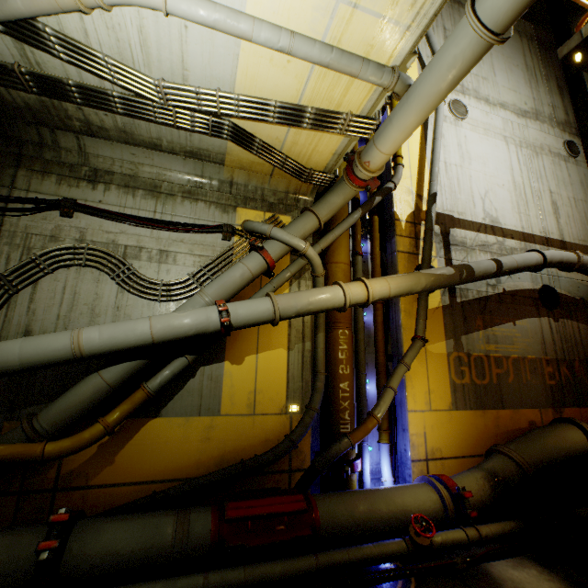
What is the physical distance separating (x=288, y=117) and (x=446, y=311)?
6.21 m

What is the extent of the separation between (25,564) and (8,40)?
677 centimetres

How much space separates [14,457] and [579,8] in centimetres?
2354

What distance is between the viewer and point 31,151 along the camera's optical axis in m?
5.70

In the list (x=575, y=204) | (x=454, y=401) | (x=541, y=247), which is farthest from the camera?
(x=575, y=204)

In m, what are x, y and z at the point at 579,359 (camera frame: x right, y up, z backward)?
(8.84, -2.04, -9.11)

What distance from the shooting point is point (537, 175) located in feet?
35.0

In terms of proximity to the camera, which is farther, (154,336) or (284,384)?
(284,384)

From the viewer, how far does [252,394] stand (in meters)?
5.94

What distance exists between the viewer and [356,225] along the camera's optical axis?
305 inches

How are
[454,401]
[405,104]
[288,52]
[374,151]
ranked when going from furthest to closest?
1. [454,401]
2. [374,151]
3. [405,104]
4. [288,52]

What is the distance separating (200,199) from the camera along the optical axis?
21.5ft

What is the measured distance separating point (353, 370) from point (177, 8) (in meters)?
6.58

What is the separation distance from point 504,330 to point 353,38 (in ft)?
27.0

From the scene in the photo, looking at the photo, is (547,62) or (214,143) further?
(547,62)

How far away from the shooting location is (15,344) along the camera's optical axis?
4027mm

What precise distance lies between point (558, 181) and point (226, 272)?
12912mm

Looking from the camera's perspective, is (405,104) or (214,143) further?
(214,143)

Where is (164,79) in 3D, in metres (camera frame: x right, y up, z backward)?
(-1.99, 3.31, -4.54)

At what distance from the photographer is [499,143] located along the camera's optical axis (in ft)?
34.1

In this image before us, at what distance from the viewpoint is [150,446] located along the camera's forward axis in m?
5.21

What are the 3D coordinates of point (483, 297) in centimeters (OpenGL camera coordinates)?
(548, -9, -848)

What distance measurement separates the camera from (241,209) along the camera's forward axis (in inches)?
268
